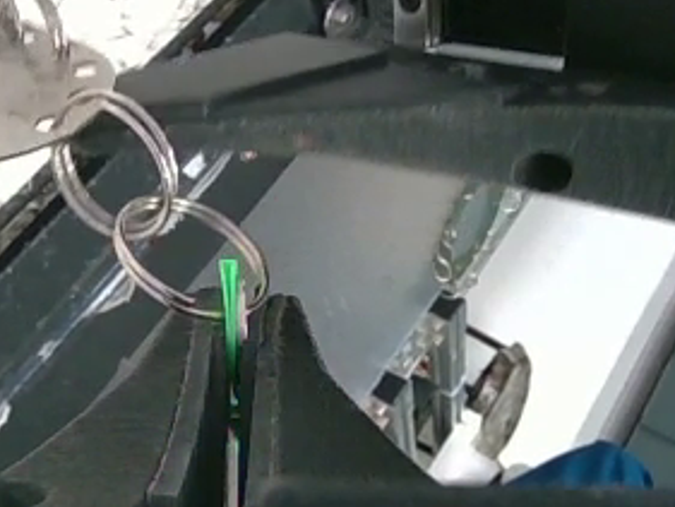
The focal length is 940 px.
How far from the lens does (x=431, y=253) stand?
912 millimetres

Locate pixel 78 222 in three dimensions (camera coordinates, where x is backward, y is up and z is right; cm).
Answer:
(-44.4, 1.5, -12.4)

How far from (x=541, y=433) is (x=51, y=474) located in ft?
8.279

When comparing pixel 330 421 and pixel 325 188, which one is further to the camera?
pixel 325 188

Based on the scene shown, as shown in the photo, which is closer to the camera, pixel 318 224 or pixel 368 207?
pixel 318 224

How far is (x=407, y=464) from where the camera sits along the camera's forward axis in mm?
83

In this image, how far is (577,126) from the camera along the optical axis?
0.151 m

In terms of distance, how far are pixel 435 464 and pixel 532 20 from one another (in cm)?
104.5

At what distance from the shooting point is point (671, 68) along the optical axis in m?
0.161

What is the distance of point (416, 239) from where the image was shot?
86.0 centimetres

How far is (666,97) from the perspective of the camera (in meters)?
0.152

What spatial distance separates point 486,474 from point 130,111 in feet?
3.839

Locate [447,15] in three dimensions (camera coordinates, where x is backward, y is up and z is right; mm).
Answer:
(-195, 50, 23)

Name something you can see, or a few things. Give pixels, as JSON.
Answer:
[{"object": "keyring", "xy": [138, 205]}]

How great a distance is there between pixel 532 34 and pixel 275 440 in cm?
12.4

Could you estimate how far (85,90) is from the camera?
0.150 metres

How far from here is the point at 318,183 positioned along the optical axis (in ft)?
2.103
